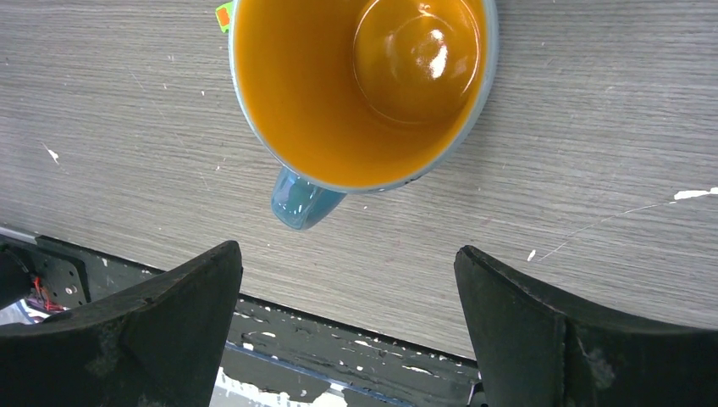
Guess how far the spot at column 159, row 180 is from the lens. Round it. 31 cm
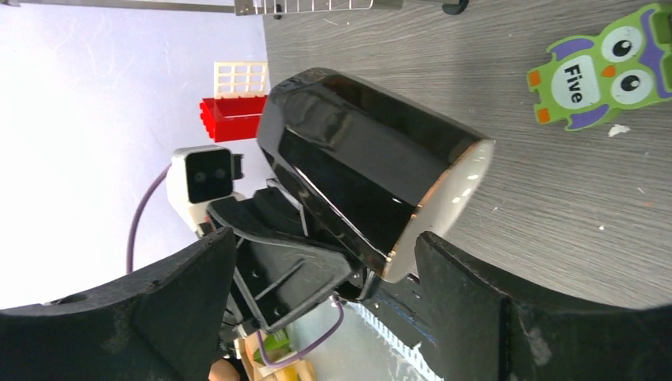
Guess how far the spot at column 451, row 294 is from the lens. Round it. 10 cm
